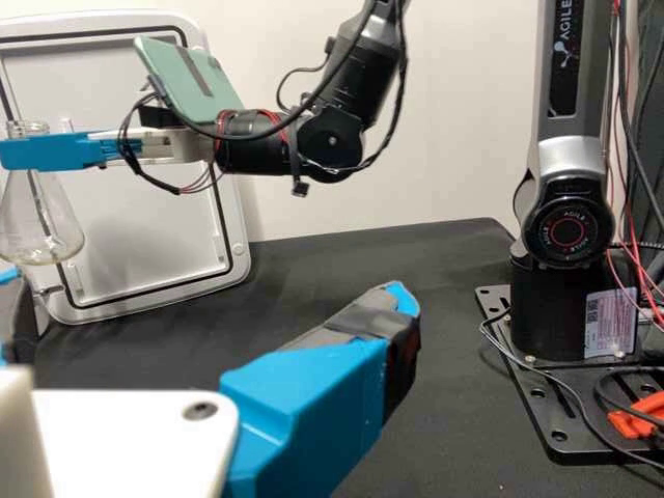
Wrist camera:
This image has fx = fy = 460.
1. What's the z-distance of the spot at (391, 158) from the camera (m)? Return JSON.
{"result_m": 0.806}
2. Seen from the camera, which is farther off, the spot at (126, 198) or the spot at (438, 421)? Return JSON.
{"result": "spot at (126, 198)"}
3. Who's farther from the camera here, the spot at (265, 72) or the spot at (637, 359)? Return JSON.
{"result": "spot at (265, 72)"}
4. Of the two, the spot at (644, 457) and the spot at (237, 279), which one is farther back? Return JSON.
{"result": "spot at (237, 279)"}
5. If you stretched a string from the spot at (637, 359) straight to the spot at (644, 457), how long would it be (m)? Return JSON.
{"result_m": 0.102}
